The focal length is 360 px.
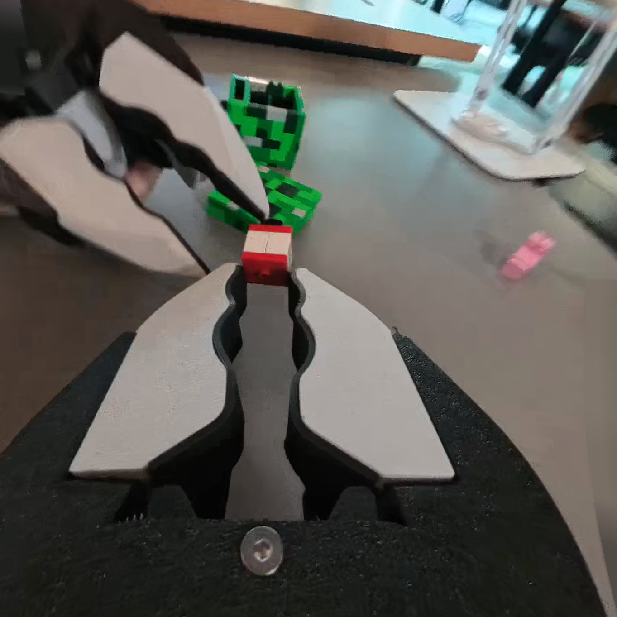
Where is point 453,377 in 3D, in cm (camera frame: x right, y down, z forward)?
(8.3, 4.0, 22.6)

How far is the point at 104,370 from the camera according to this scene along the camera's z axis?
78mm

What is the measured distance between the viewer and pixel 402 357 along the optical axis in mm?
91

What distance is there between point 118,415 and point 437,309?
0.230 metres

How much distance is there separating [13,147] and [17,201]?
2.1 centimetres

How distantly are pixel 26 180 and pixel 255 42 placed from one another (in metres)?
0.587

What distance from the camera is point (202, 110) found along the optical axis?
0.442ft

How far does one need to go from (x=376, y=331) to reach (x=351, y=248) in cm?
18.9

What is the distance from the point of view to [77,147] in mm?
125

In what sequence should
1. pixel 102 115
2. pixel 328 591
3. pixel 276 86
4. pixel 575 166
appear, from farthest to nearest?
pixel 575 166, pixel 276 86, pixel 102 115, pixel 328 591

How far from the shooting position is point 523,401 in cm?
22.9

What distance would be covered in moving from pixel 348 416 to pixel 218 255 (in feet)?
0.610

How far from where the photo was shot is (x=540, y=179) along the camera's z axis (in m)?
0.454

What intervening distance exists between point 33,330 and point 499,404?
0.835 ft

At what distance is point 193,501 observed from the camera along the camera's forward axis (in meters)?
0.145

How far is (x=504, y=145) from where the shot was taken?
49.0 centimetres

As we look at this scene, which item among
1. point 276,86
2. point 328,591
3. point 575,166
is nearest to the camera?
point 328,591

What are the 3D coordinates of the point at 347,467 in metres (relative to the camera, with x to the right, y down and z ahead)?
(0.007, 0.028, 0.067)

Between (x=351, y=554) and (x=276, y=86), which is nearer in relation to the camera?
(x=351, y=554)

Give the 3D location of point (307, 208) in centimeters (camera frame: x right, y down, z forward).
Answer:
(-0.2, -7.4, 27.0)

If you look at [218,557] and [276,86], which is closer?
[218,557]

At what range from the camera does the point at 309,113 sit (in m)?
0.426

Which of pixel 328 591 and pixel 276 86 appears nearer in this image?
pixel 328 591
